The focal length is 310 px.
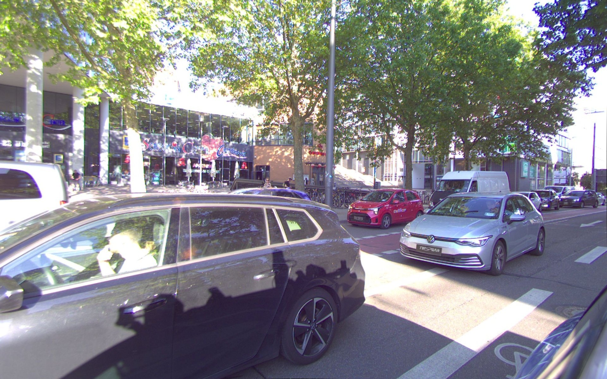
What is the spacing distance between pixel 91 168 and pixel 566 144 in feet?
290

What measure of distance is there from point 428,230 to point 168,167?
3838 cm

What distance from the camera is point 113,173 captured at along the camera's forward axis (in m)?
35.7

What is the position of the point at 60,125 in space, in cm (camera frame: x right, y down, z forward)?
(-2487, -600, 3264)

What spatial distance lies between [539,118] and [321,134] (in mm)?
22324

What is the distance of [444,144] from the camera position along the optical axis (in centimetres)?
3497

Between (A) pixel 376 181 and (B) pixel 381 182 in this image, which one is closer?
(A) pixel 376 181

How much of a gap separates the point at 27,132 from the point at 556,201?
37762mm

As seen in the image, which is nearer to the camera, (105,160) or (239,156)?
(105,160)

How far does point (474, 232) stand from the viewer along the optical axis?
17.8 feet

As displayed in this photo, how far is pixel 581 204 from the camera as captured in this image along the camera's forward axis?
91.1ft

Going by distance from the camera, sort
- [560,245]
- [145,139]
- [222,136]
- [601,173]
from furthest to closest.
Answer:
[601,173]
[222,136]
[145,139]
[560,245]

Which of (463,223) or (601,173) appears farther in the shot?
(601,173)

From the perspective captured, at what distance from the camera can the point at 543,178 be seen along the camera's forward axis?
64.9m

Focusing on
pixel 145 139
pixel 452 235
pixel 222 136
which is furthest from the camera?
pixel 222 136

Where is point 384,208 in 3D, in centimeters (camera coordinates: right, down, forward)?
(311, 80, 1148)

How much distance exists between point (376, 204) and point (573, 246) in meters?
5.52

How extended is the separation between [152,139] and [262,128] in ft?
65.5

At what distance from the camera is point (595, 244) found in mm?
8489

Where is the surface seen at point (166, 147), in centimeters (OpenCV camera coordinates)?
(-1655, -465, 3909)

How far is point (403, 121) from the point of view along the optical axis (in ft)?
85.0

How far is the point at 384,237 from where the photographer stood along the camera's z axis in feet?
30.9

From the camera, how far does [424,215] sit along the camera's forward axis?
6.65 meters
